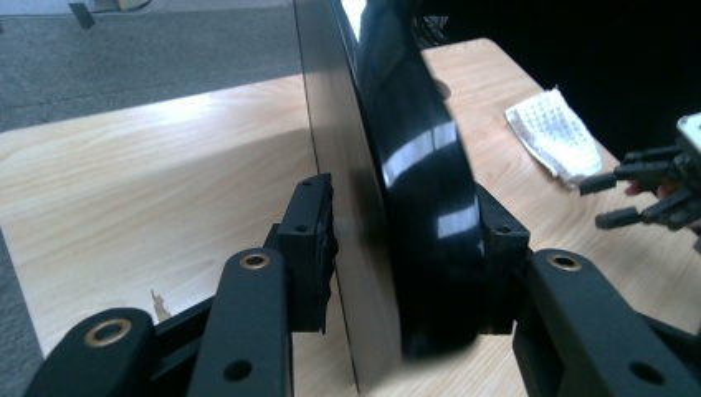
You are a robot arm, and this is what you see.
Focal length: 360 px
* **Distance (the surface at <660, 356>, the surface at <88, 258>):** 34.9 centimeters
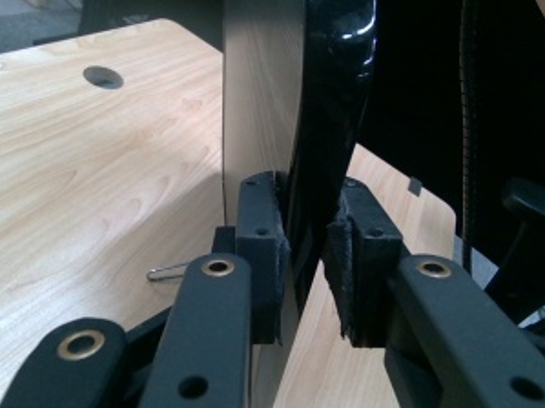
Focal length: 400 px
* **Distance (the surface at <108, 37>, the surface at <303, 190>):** 58.7 centimeters
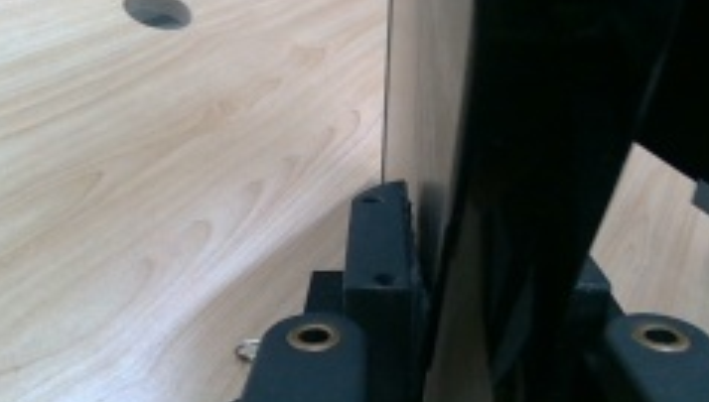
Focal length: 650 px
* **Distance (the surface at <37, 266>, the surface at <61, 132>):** 9.6 centimeters
